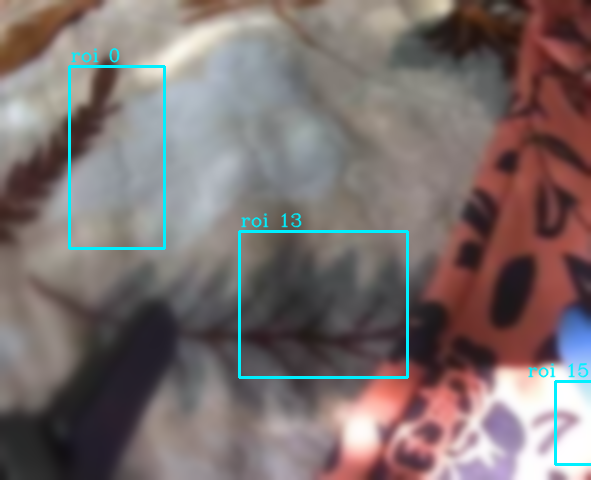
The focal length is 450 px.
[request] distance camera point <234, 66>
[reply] Depth: 19.2 centimetres.
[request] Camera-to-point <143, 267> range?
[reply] Estimated at 17.6 centimetres.
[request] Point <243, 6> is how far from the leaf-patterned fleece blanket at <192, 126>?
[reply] Approximately 7.7 centimetres.
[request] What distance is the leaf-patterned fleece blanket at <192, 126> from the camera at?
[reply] It's about 19.1 centimetres away.
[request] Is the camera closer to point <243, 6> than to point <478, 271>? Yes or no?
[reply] No
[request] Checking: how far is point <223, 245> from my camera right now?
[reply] Approximately 17.0 centimetres.
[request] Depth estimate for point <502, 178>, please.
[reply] I'd say 17.2 centimetres.
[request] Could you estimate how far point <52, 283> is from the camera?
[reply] Close to 17.5 centimetres.
